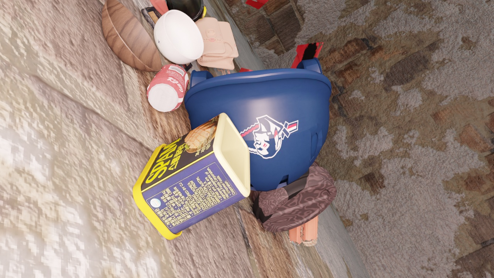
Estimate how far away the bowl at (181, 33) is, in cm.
70.7
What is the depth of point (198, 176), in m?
0.384
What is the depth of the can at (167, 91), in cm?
55.1
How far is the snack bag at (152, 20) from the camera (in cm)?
75.9
